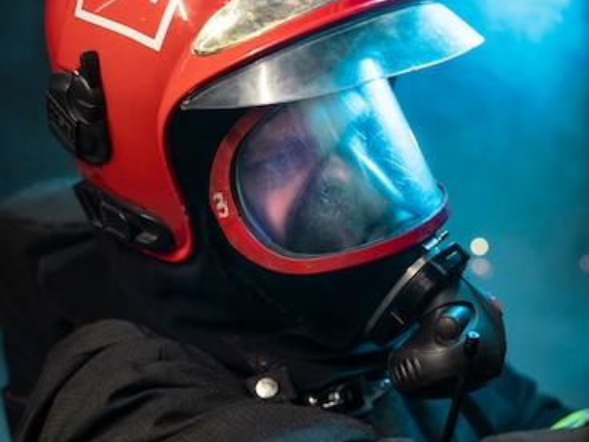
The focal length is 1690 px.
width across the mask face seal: 0.17 metres.
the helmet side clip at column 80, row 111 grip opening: 0.04 metres.
